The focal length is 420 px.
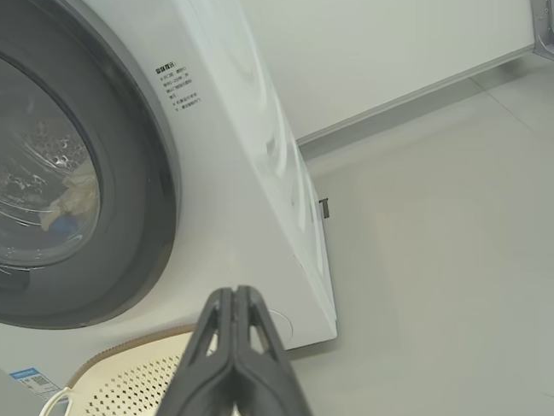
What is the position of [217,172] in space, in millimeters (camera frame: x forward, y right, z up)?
(448, -65, 38)

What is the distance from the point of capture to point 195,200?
0.468 m

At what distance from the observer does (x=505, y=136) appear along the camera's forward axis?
0.868 meters

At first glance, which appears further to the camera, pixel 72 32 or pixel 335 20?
pixel 335 20

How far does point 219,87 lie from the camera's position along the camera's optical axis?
407 mm

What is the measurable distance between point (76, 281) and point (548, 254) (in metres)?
0.637

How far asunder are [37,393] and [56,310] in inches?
11.64

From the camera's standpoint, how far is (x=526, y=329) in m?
0.525

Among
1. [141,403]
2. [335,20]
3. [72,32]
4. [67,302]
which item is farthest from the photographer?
[335,20]

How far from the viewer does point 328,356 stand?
0.607m

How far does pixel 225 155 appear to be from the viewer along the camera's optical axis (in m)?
0.438

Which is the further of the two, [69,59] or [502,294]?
[502,294]

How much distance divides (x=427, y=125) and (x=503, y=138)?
0.196 meters

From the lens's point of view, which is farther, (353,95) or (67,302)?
(353,95)

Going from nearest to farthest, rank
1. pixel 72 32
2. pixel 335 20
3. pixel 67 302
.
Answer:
pixel 72 32, pixel 67 302, pixel 335 20

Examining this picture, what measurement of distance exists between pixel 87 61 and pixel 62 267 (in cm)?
27.6

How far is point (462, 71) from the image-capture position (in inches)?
40.12

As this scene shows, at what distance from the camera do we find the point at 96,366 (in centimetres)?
59.1

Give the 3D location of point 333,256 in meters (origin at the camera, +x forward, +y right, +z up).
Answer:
(0.787, 0.102, -0.092)

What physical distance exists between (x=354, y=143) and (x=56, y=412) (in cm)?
89.6

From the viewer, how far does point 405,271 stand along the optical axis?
68.5 centimetres

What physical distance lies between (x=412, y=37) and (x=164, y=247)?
30.93 inches

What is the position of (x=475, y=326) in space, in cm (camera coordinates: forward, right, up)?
(55.3, 25.6, -15.5)
